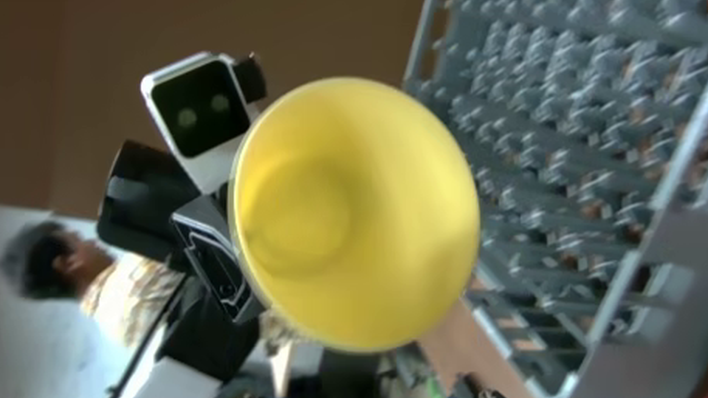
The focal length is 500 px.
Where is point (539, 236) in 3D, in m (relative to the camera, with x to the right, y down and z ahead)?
(0.201, 0.040, 0.535)

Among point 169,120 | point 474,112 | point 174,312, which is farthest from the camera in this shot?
point 474,112

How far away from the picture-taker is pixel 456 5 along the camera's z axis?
66.8 cm

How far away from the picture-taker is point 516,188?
0.51 m

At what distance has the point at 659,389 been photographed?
34.6cm

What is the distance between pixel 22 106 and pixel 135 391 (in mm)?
628

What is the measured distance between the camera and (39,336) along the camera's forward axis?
2.41 m

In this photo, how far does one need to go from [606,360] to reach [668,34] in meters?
0.26

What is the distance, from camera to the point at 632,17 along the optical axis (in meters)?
0.42

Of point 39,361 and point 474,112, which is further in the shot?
point 39,361

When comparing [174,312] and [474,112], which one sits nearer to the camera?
[174,312]

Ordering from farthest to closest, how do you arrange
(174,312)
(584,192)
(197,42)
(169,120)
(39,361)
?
(39,361), (197,42), (584,192), (174,312), (169,120)

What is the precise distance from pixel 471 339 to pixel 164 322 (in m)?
0.42

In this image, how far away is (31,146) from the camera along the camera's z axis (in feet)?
2.65

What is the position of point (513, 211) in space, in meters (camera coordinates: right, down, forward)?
(0.181, 0.014, 0.563)

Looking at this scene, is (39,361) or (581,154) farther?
(39,361)

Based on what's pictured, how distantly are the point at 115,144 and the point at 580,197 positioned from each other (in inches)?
27.87

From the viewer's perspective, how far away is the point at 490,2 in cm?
65.2

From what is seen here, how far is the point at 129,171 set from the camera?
12.63 inches

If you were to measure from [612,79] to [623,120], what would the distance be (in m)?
0.04

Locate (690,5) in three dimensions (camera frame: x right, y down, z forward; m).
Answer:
(0.259, -0.149, 0.385)

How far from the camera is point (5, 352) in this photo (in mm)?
2392

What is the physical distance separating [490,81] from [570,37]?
138mm
